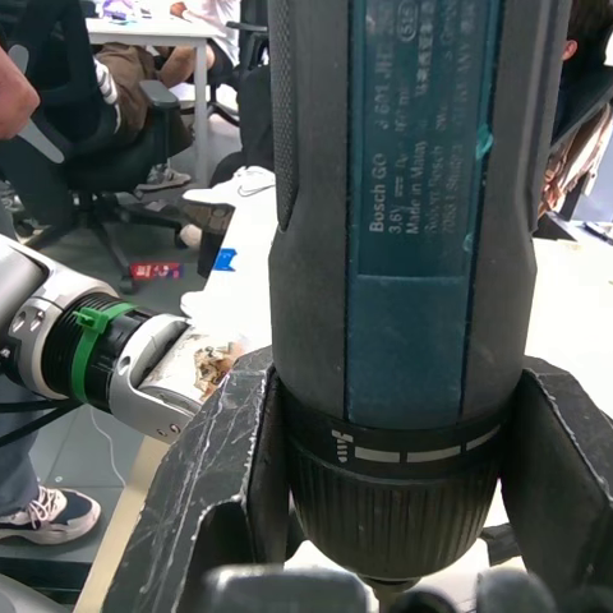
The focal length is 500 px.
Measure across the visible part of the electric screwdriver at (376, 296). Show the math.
Physical size: about 3.6 cm
Edge pixels: (271, 296), (531, 296)
Size in the image = 531 - 271 = 260 px
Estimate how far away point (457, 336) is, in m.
0.062
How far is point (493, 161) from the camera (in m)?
0.059
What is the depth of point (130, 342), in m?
0.229
